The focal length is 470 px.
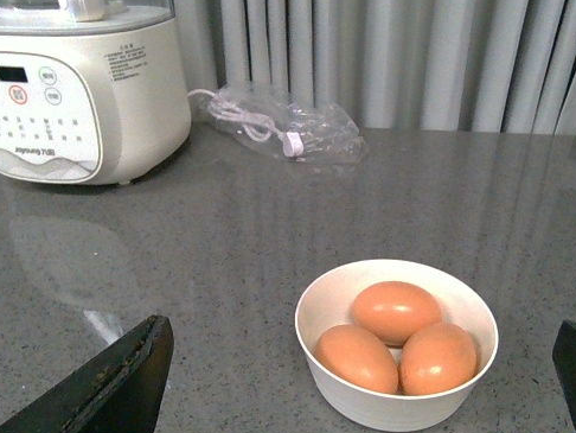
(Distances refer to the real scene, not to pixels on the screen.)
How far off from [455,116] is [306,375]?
53.4cm

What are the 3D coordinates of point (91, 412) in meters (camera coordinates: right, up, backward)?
(-0.029, -0.030, -0.072)

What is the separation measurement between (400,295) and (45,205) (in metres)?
0.398

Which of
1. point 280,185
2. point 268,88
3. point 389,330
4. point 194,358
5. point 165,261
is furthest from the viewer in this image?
point 268,88

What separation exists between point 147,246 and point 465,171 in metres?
0.382

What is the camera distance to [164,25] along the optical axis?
0.523 meters

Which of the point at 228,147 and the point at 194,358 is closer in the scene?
the point at 194,358

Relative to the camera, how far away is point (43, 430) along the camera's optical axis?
6.7 cm

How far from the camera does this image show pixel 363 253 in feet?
1.374

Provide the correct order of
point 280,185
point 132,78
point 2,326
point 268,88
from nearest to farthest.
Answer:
point 2,326 → point 132,78 → point 280,185 → point 268,88

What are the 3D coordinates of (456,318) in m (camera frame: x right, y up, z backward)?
(0.109, -0.066, -0.297)

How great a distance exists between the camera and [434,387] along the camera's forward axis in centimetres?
24.3

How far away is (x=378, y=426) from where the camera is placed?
255 mm

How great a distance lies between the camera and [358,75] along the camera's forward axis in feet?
2.335

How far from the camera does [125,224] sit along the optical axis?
0.475 meters

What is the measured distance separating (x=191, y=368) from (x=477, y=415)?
178mm

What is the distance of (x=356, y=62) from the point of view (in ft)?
2.297

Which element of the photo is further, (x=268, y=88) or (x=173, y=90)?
(x=268, y=88)

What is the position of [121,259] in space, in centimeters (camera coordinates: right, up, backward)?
(-14.5, -3.8, -42.2)

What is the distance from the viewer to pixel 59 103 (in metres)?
0.465

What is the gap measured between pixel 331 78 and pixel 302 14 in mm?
95

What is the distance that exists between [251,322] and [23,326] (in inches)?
6.49

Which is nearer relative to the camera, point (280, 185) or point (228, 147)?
point (280, 185)
